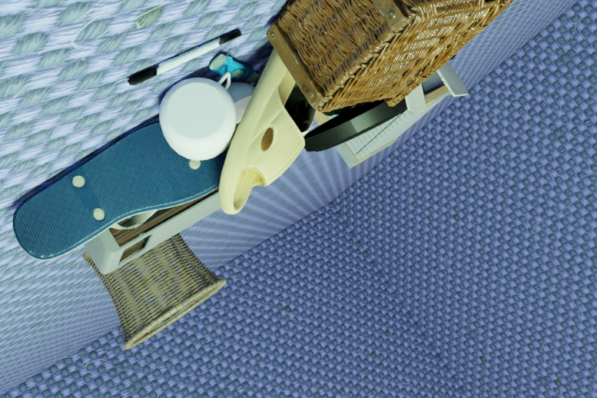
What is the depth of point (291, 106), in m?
1.00
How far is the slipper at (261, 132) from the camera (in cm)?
91.9
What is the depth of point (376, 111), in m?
1.19
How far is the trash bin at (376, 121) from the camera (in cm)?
143.8
